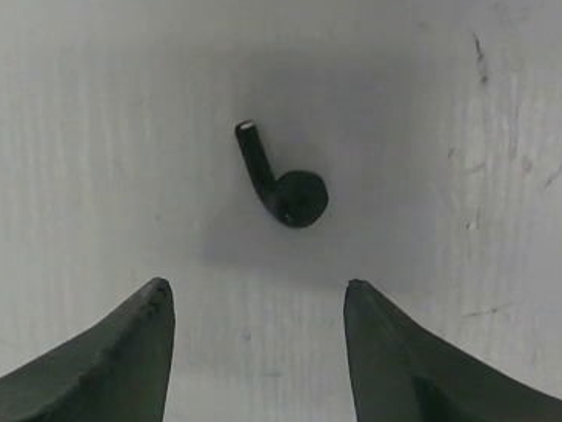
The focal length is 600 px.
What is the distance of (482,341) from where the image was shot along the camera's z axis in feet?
0.557

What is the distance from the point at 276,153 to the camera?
0.164 meters

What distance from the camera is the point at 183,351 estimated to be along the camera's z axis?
0.606ft

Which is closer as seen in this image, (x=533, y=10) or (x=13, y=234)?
(x=533, y=10)

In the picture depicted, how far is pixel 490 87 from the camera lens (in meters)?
0.153

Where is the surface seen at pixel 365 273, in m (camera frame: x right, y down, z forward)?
(0.024, 0.018, 0.170)

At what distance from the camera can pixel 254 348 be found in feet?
0.593

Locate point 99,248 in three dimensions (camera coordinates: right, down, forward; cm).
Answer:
(-5.5, 1.1, 18.0)

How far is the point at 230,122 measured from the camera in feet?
0.540

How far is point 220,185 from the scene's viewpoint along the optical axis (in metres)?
0.169

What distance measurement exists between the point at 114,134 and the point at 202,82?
30mm

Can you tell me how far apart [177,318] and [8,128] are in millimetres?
75

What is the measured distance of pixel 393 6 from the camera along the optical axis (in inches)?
5.96

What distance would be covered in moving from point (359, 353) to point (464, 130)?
0.066m

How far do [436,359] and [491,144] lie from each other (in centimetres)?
8.0

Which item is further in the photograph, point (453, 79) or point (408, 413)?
point (453, 79)

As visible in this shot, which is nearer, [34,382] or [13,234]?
[34,382]

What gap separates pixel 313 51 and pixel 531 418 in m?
0.112

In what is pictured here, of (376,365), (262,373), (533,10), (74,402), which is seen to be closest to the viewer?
(74,402)

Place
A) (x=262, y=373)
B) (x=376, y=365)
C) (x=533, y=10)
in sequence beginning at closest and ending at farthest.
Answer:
1. (x=376, y=365)
2. (x=533, y=10)
3. (x=262, y=373)

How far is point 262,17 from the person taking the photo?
0.513ft

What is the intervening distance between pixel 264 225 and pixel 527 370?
0.085m

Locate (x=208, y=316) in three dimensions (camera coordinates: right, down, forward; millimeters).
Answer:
(-22, 32, 180)
